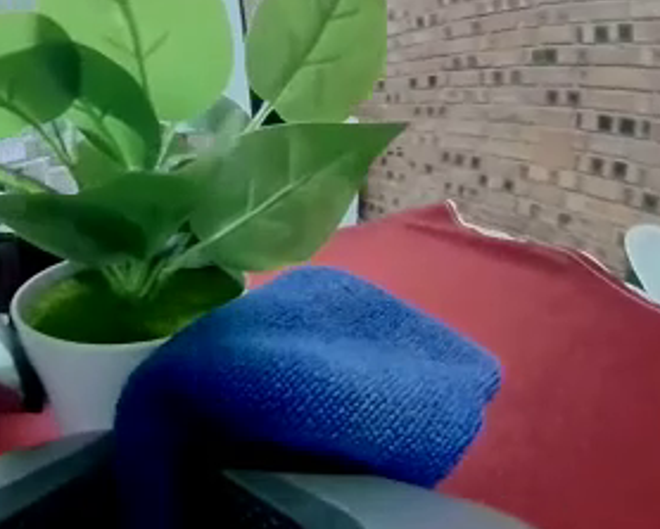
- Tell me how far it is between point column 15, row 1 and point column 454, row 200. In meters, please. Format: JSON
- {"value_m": 5.61}
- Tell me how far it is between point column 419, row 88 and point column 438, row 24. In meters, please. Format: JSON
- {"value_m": 0.31}
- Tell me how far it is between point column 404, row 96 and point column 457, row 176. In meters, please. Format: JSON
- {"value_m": 0.49}
